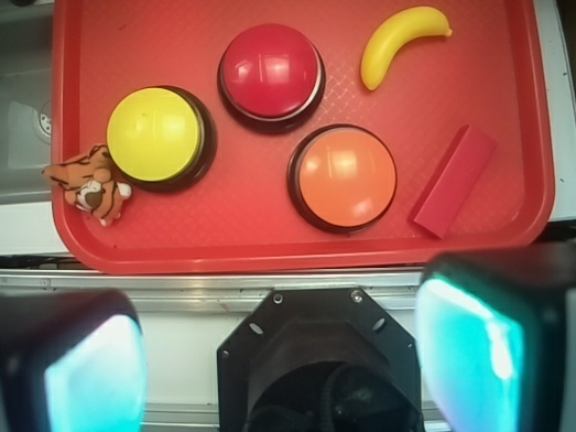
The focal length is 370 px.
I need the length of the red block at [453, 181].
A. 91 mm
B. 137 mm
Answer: A. 91 mm
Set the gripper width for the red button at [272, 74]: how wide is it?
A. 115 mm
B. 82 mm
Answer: B. 82 mm
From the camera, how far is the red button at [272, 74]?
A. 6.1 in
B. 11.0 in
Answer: B. 11.0 in
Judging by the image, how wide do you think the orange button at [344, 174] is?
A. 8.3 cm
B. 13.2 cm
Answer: A. 8.3 cm
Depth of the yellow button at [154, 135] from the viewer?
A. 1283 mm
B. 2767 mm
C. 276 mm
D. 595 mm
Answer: C. 276 mm
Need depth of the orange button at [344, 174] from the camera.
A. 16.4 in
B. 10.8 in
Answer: B. 10.8 in
